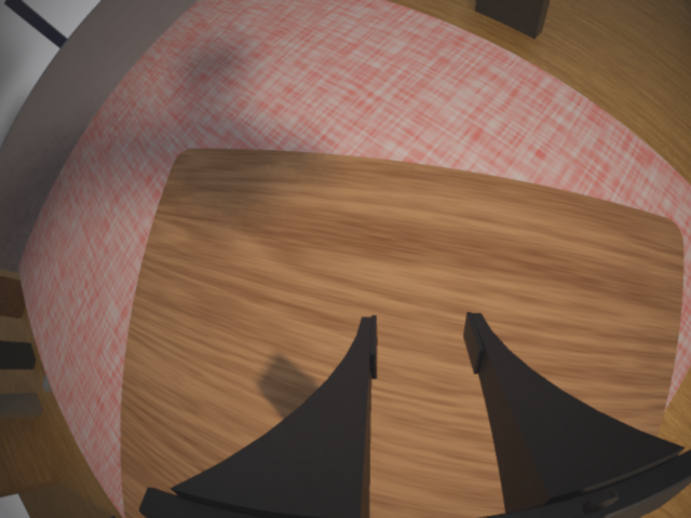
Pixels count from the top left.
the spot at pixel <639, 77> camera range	0.93 m.
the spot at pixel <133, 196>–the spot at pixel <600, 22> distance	2.06 m.
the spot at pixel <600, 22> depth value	1.03 m.
